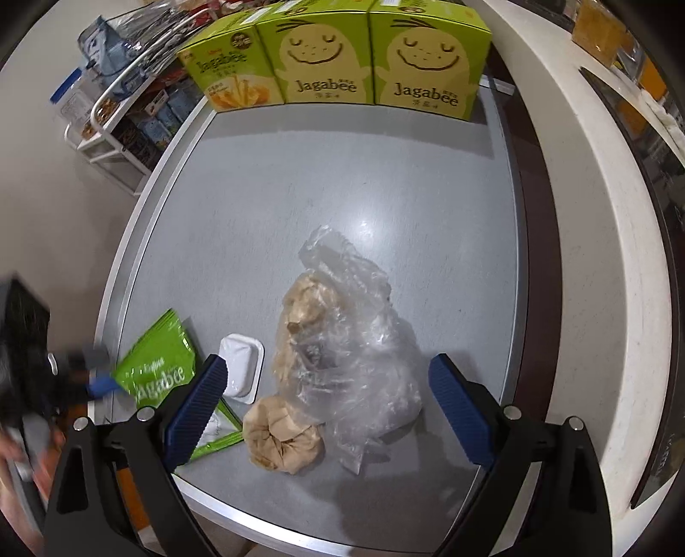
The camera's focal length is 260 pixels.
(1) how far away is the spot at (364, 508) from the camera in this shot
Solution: ~141 mm
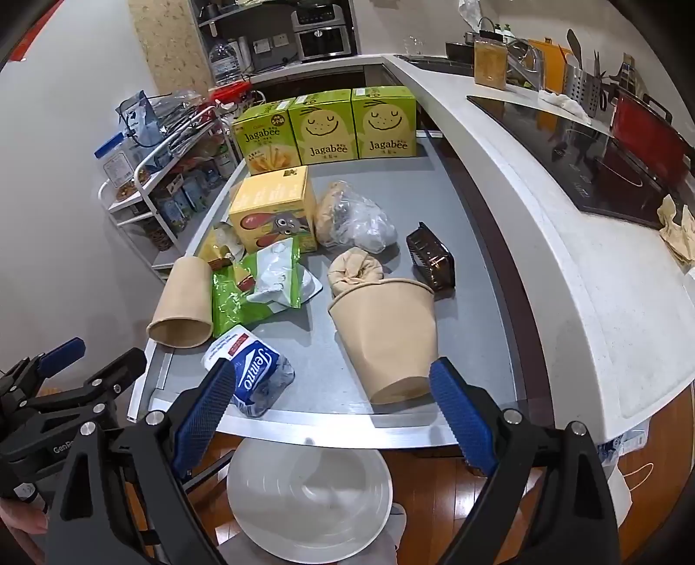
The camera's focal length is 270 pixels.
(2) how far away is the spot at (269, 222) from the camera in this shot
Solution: ~271 mm
